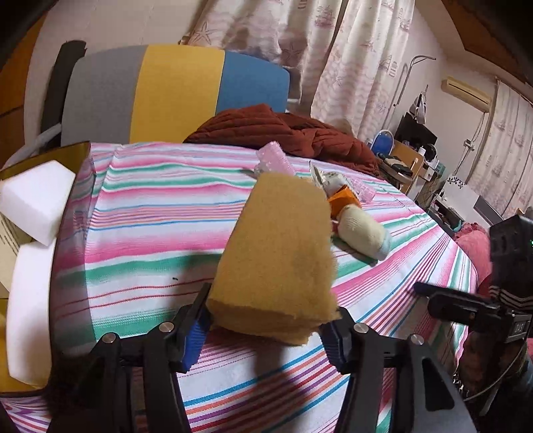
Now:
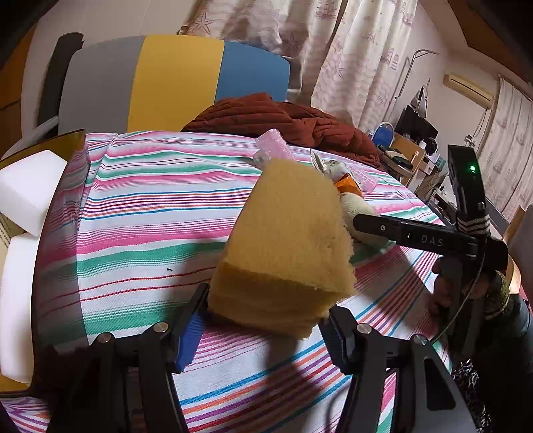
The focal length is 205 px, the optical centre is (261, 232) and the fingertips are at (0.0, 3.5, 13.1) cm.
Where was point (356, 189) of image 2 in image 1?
[355, 200]
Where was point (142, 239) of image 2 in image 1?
[148, 250]
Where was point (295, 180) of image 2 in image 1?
[286, 198]
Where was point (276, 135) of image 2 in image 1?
[276, 147]
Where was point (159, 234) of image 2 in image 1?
[164, 245]
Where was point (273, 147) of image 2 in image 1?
[274, 159]
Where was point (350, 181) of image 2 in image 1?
[348, 192]
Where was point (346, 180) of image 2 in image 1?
[344, 191]
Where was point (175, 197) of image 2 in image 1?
[178, 209]
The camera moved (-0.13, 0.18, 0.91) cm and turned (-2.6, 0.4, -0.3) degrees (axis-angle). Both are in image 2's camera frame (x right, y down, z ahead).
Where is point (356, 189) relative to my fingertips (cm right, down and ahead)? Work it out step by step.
Same point in image 1: (355, 200)
Lens distortion: small
Without the rotation = (355, 200) rotated by (2.6, -0.4, 0.3) degrees = (354, 191)
Parallax in x = 354 - 356 = -2 px, too small to triangulate
Estimated depth: about 24.6 cm
Right of the camera: about 12.6 cm
Down from the camera: about -5.7 cm
From the fingertips = (right, down, depth) - fingertips = (12.6, -5.7, 24.6) - (0.0, 3.5, 13.1) = (12.6, -9.2, 11.5) cm
Is that point where the fingertips would close? no
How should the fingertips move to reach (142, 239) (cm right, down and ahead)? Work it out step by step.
Same point in image 1: (148, 250)
Lens distortion: too large to triangulate
Estimated depth: about 13.7 cm
Right of the camera: about -9.1 cm
Down from the camera: about 0.6 cm
From the fingertips = (right, down, depth) - fingertips = (-9.1, 0.6, 13.7) - (0.0, 3.5, 13.1) = (-9.1, -2.9, 0.6) cm
Is that point where the fingertips would close? no
